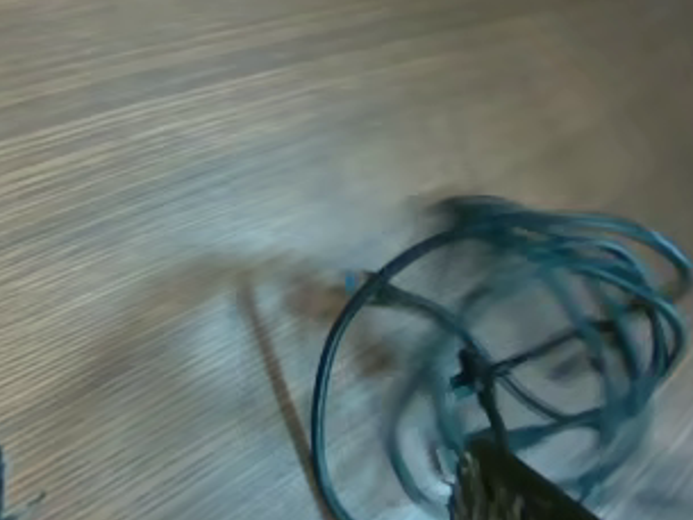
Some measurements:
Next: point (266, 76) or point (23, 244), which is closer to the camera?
I'd say point (23, 244).
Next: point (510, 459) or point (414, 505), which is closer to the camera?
I'd say point (510, 459).
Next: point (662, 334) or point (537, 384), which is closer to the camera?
I'd say point (537, 384).
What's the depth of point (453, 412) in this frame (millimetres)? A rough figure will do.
About 389 mm.
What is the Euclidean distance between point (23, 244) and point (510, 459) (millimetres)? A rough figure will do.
Approximately 222 mm.
